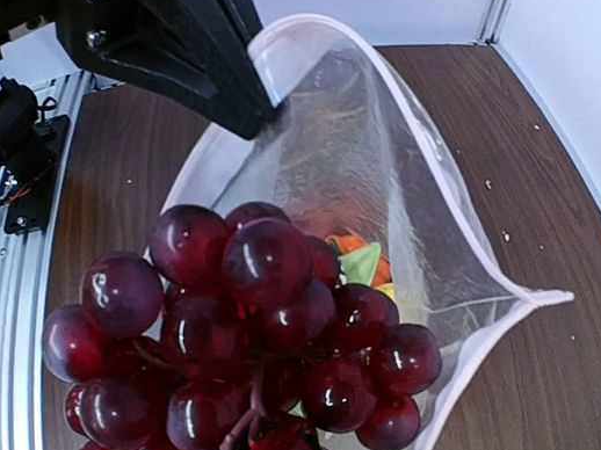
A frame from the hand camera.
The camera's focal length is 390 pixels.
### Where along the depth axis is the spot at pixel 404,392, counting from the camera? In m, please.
0.093 m

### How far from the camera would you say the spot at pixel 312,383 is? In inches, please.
3.5 in

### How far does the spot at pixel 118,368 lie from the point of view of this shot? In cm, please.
8.4 cm

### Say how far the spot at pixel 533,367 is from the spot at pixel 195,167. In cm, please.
37.9 cm

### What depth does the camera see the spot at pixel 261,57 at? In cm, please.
9.1 cm

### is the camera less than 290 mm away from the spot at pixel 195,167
yes

